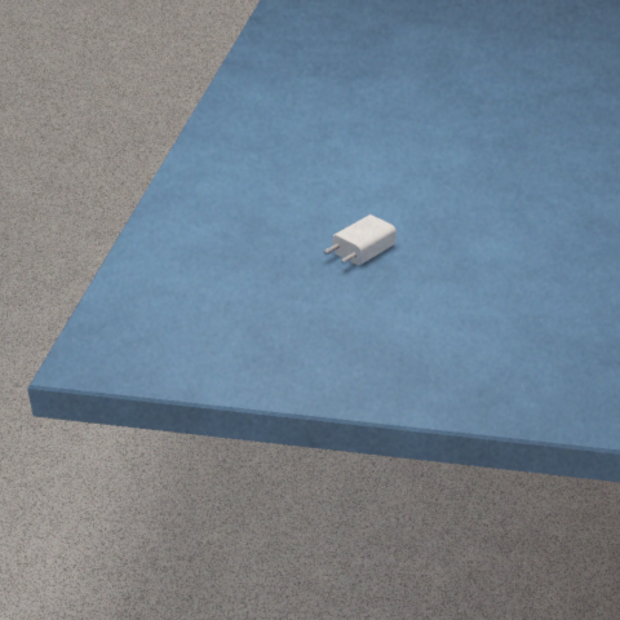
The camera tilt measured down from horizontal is 36 degrees.
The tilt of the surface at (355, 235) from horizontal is 1 degree.
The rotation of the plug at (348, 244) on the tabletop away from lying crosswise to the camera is 46 degrees.
